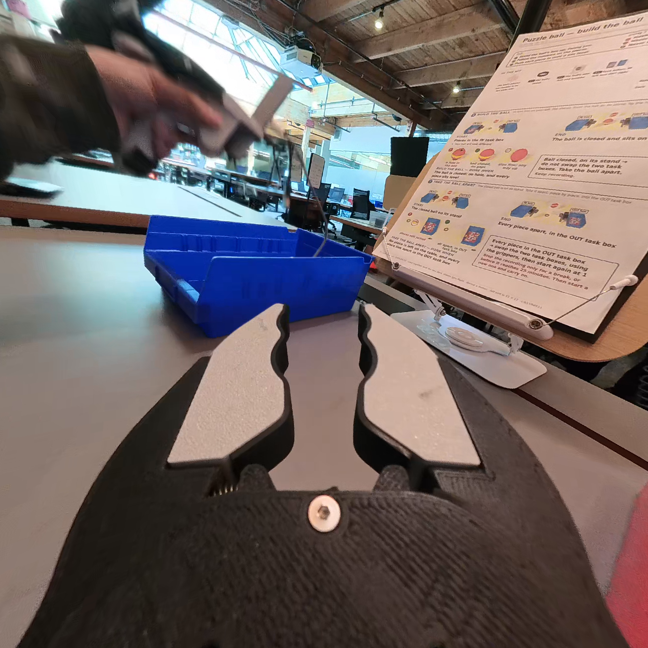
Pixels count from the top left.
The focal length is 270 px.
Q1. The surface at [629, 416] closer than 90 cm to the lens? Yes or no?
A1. Yes

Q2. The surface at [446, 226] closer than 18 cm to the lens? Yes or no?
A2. No

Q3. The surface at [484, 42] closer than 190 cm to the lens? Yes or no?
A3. No

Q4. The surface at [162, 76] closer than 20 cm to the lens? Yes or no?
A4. No

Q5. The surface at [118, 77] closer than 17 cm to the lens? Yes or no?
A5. No

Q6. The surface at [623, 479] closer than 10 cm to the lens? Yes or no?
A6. No

